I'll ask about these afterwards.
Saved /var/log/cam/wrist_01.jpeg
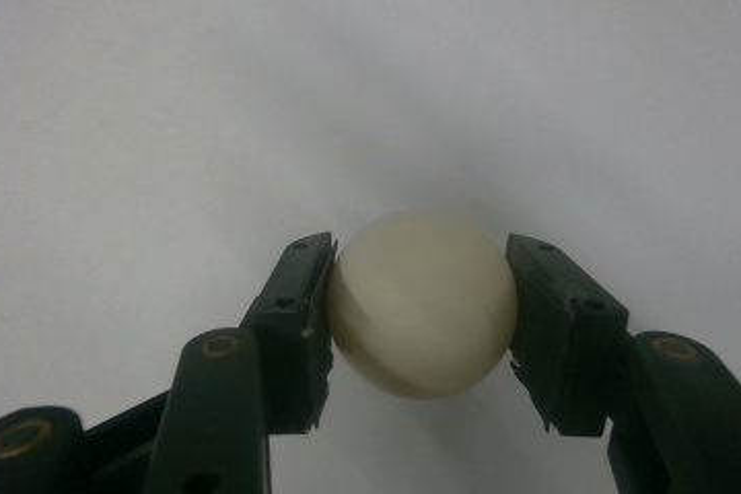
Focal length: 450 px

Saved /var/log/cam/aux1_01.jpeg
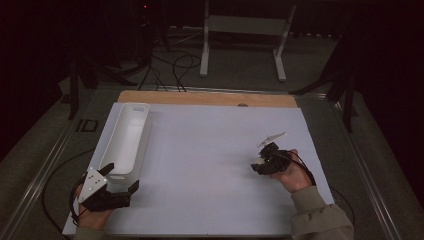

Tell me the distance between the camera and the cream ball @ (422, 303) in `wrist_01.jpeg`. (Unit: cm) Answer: Roughly 8.3 cm.
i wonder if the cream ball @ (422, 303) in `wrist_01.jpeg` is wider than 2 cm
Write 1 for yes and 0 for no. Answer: 1
